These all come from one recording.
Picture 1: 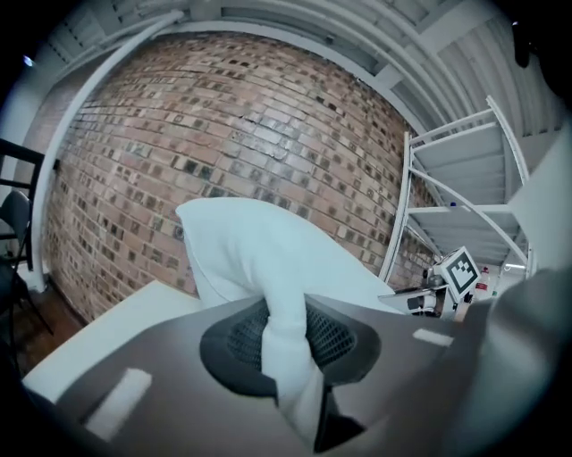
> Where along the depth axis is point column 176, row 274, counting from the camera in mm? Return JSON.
{"estimate_mm": 414}
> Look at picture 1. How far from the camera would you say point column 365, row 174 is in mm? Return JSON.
{"estimate_mm": 594}
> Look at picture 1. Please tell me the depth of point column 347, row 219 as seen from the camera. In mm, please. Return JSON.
{"estimate_mm": 569}
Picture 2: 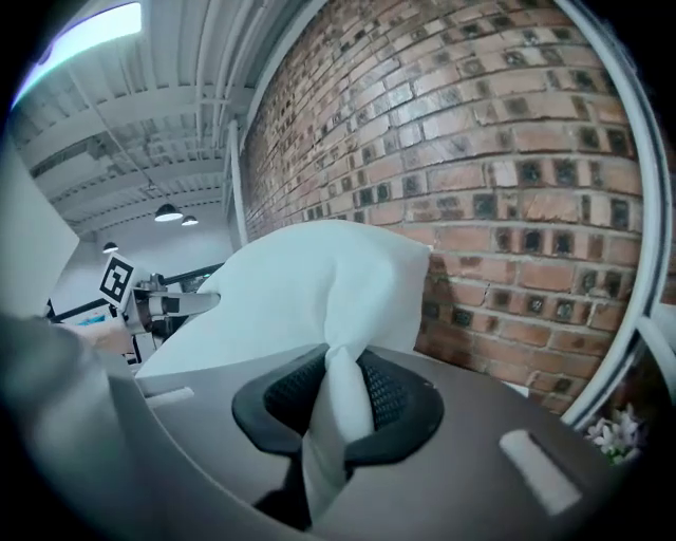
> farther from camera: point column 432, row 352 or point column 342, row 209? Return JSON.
{"estimate": "point column 342, row 209"}
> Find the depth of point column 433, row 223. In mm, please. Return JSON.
{"estimate_mm": 320}
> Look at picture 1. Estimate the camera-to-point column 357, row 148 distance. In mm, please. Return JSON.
{"estimate_mm": 583}
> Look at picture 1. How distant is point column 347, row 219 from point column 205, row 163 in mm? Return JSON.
{"estimate_mm": 624}
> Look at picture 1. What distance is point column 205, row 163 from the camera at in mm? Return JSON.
{"estimate_mm": 434}
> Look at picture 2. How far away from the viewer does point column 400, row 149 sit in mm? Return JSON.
{"estimate_mm": 323}
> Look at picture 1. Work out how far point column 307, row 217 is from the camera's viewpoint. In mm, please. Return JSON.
{"estimate_mm": 526}
